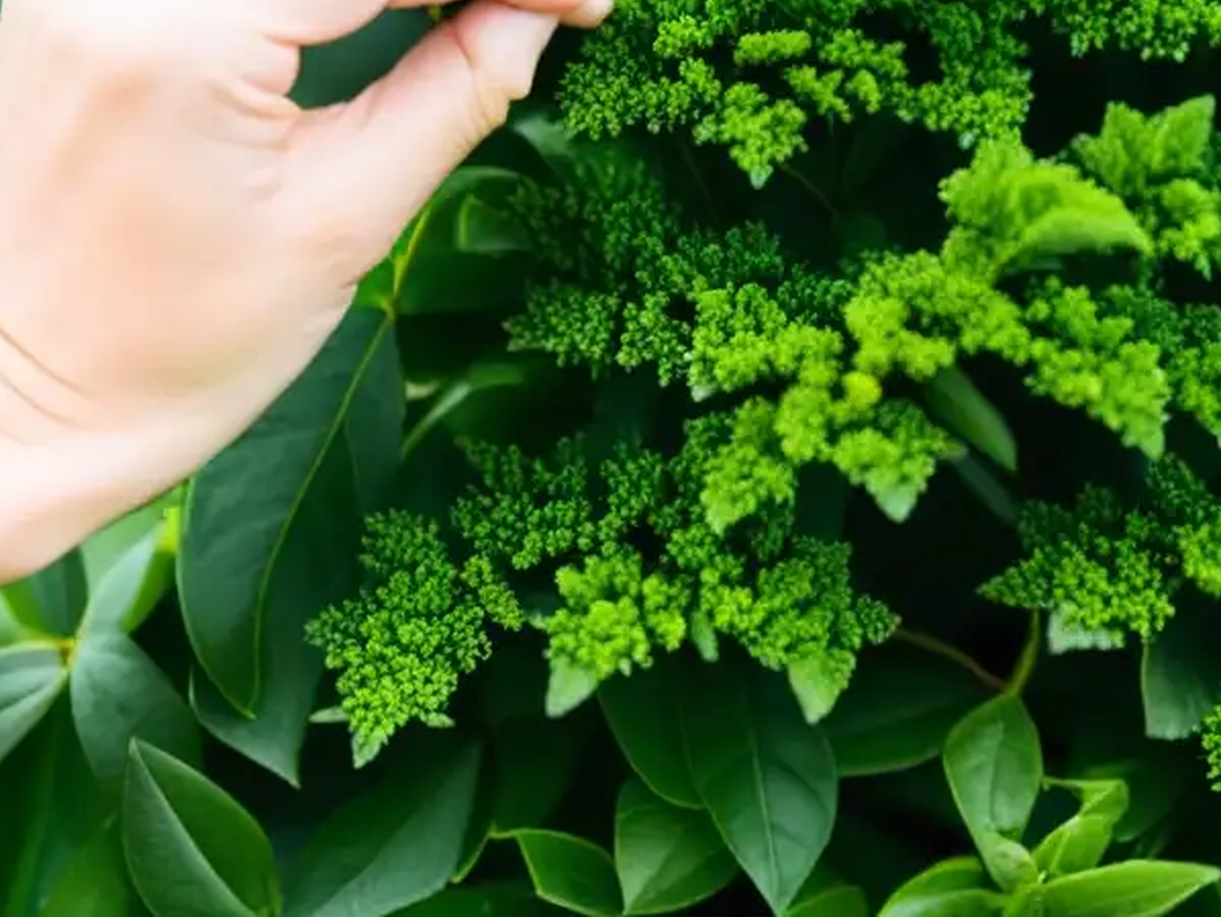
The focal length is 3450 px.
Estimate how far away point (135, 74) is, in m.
0.571
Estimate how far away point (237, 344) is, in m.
0.586
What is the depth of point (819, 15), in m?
0.569
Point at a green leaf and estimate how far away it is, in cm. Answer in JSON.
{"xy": [290, 505], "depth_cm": 61.6}
